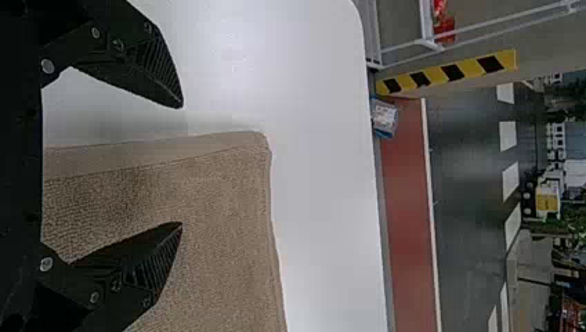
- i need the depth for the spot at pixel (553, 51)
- 1.44 metres.
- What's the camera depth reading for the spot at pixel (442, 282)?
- 3.02 metres, roughly.
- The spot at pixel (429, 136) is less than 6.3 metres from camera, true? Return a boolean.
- true
